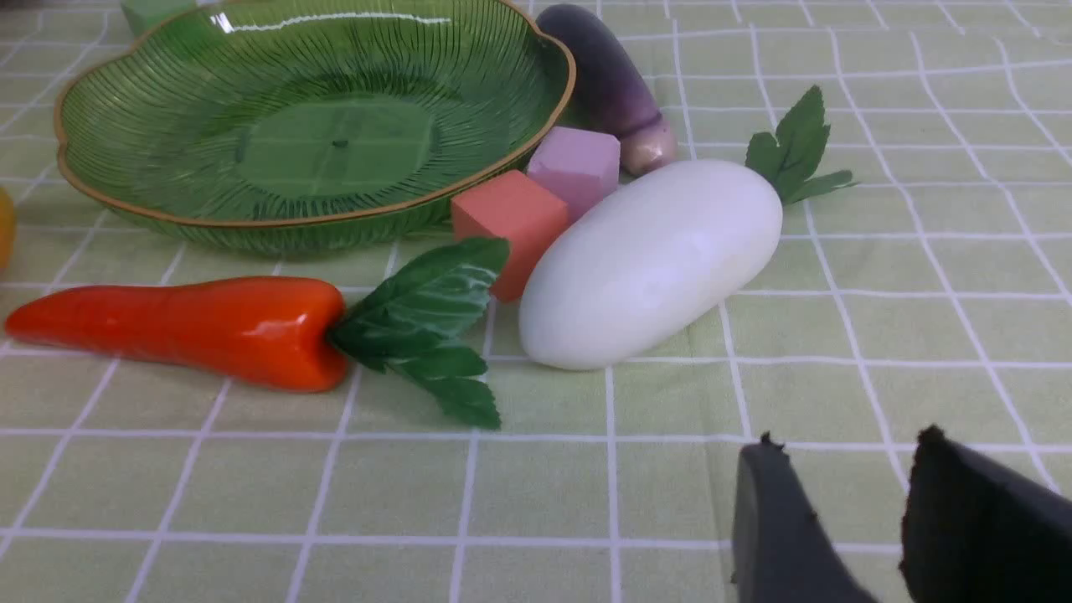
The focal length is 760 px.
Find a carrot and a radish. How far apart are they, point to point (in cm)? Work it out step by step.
Carrot: pixel (270, 332), depth ≈ 26.2 cm
Radish: pixel (672, 244), depth ≈ 27.4 cm
Difference across the image ≈ 14.4 cm
Depth difference = 27.4 − 26.2 = 1.2 cm
Straight-line distance = √(difference across the image² + depth difference²) = √(14.4² + 1.2²) = 14.4 cm
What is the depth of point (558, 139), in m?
0.348
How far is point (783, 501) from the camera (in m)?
0.093
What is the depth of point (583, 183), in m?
0.331
